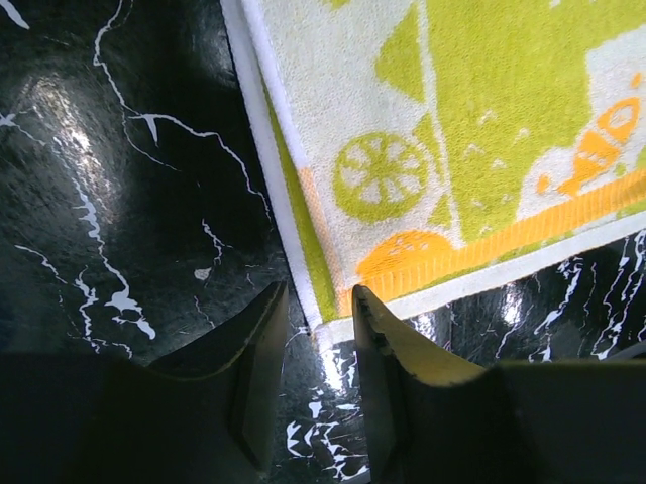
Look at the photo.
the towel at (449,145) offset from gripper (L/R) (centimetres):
right: 5.0
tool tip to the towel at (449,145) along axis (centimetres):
4.7
